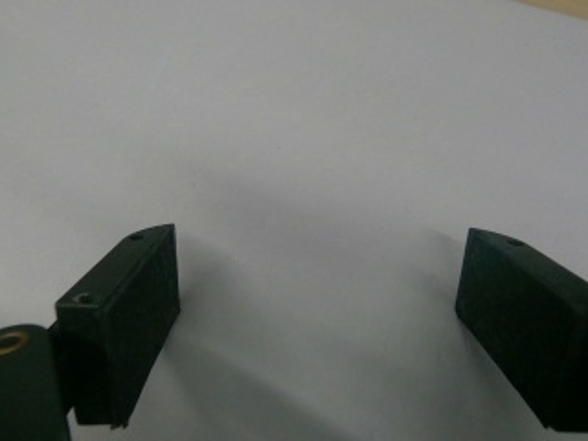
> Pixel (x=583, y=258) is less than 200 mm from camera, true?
yes
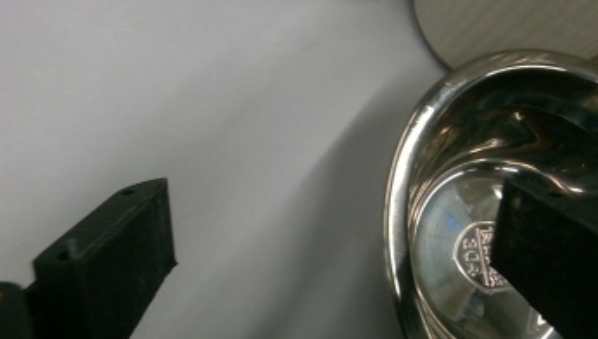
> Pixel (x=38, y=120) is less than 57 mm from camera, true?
no
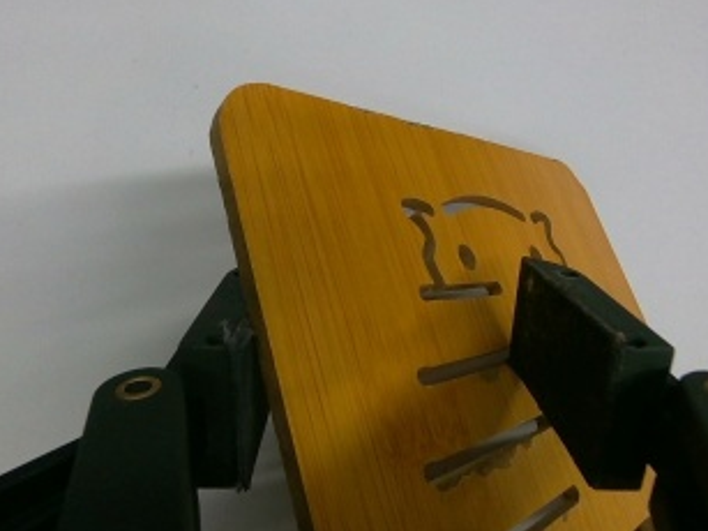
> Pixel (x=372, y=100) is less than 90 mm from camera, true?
no
